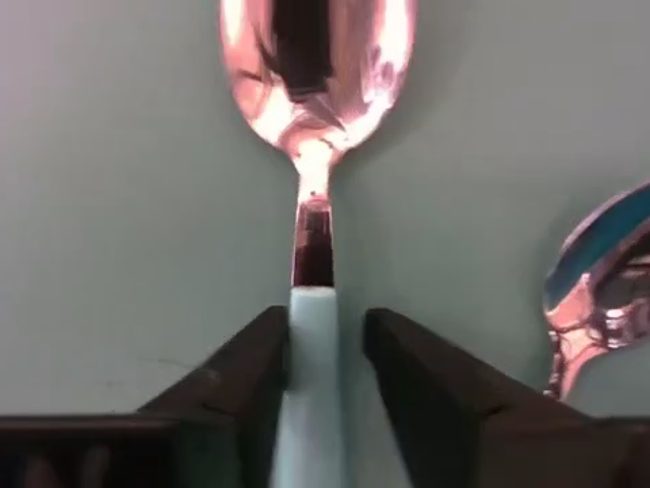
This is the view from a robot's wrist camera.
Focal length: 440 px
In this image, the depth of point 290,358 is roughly 3.4 inches.
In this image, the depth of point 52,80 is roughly 3.1 inches.
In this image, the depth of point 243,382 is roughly 2.6 inches.
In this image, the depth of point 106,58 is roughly 3.0 inches.
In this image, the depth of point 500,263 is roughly 3.3 inches.
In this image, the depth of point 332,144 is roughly 3.3 inches.
